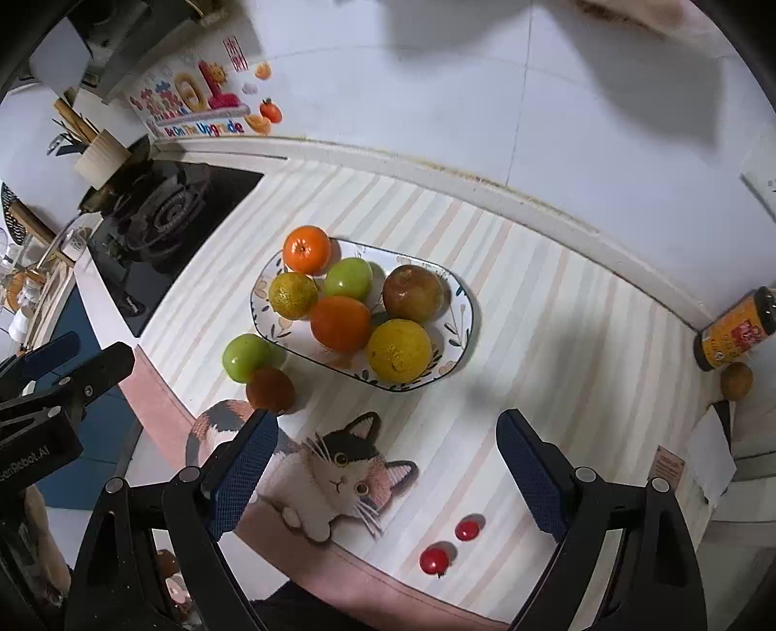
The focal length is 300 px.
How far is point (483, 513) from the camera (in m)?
0.26
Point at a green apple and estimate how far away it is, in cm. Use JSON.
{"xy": [246, 353], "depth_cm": 31.0}
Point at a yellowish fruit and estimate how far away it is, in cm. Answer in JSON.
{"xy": [400, 344], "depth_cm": 27.1}
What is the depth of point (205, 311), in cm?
39.9
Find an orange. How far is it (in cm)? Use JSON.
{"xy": [308, 246], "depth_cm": 34.2}
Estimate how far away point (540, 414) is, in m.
0.29
